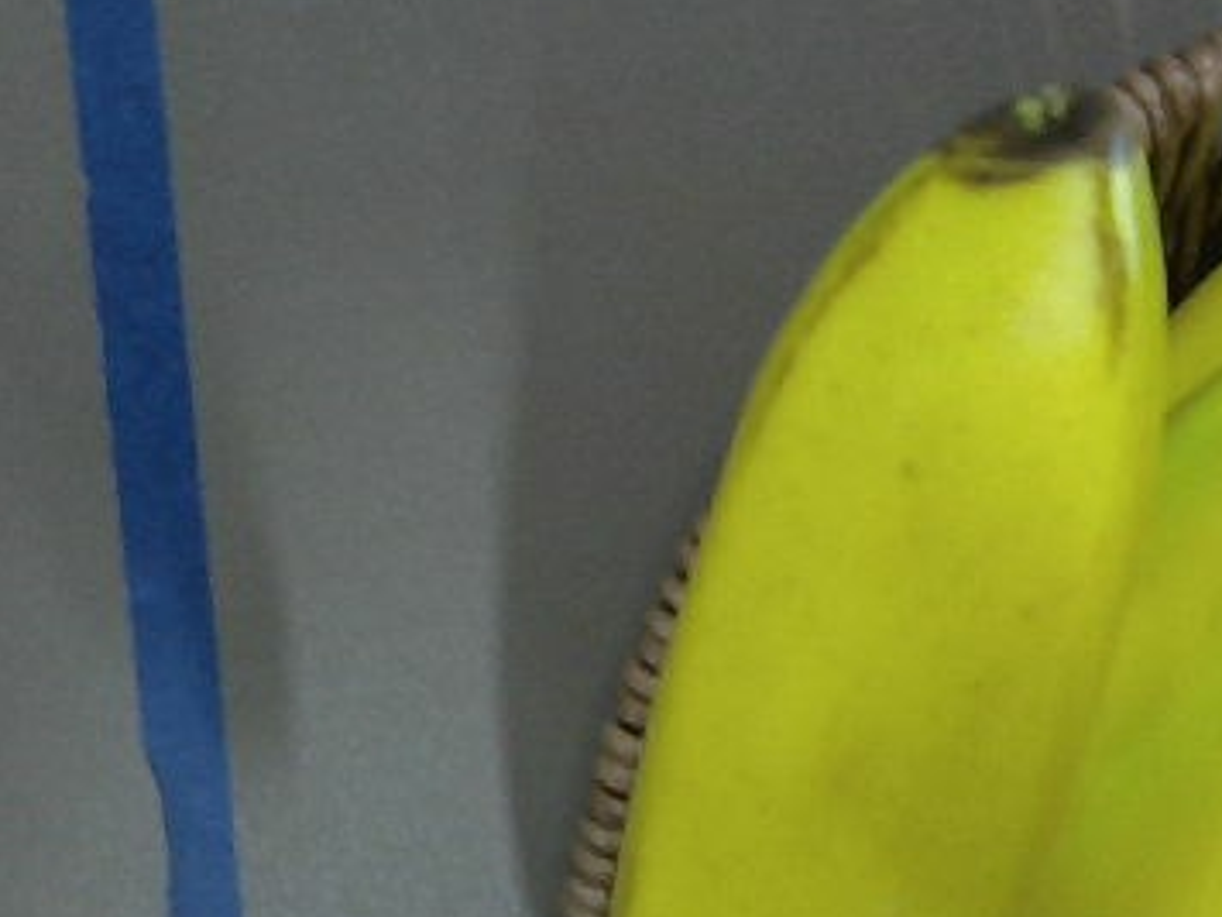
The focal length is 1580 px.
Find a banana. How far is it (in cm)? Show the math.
Pixel: (890, 643)
Opposite edges: (677, 632), (1087, 716)
Span in the image = √((1087 - 677)² + (716 - 632)²) = 419 px
Physical span ≈ 3.5 cm
Depth = focal length · physical span / span in the image = 1580 · 3.5 / 419 = 13.2 cm
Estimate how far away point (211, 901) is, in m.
0.20
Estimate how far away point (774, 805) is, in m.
0.13
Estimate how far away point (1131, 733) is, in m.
0.15
